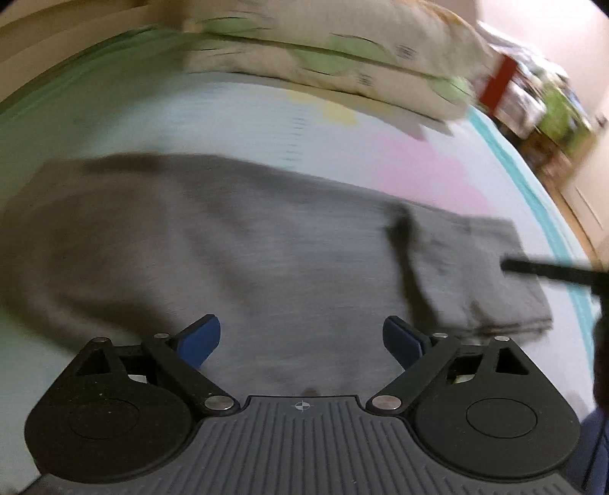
The point at [125, 204] and the point at [211, 132]: which is further from the camera? Answer: the point at [211, 132]
Is it more than 310 mm from the camera to the point at [143, 251]? Return a boolean. Answer: false
Can you tell how far the point at [305, 60] is from the camera? No need to be exact. Answer: 438 mm
Looking at this photo, is the point at [371, 278] farther from the camera than the point at [504, 141]? Return a boolean. Answer: false
Along the viewing direction, how far away is the point at [493, 128]? No need to be exact. Answer: 762 mm
How far is the point at [211, 132] from the point at [493, 128]? No need to be exact. Answer: 961 mm
Can you measure the point at [125, 204] to the point at [371, 278]? No need to be exact. Answer: 212 mm
Kindly provide the distance between the point at [504, 141] and the point at [305, 60]. No need to be exact. Answer: 720 mm
